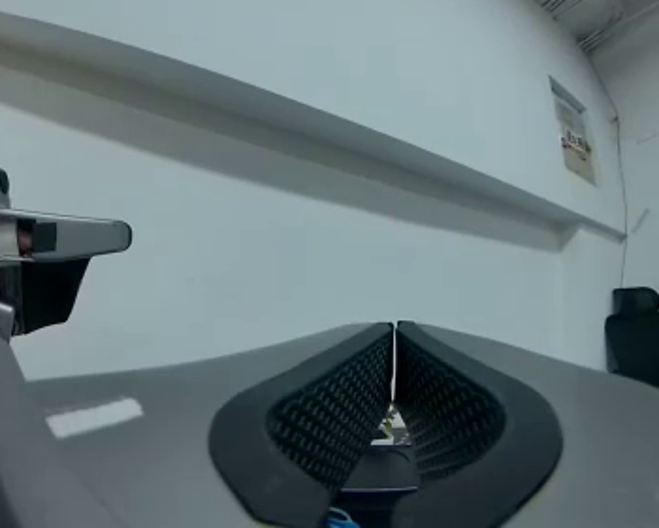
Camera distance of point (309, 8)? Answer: 21.9 in
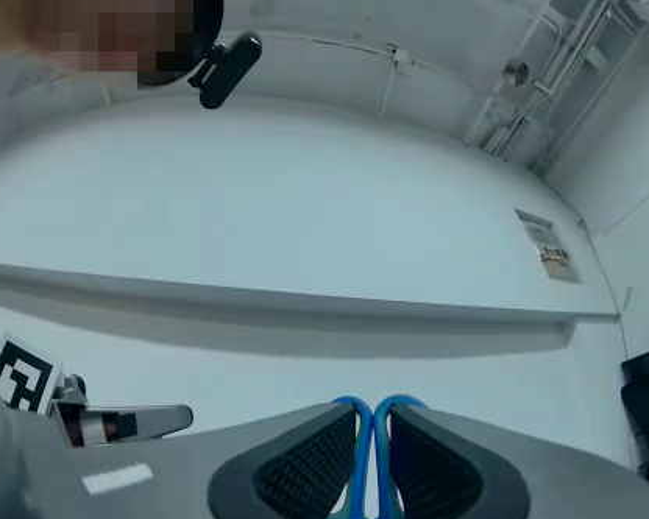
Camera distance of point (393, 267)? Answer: 32.0 in
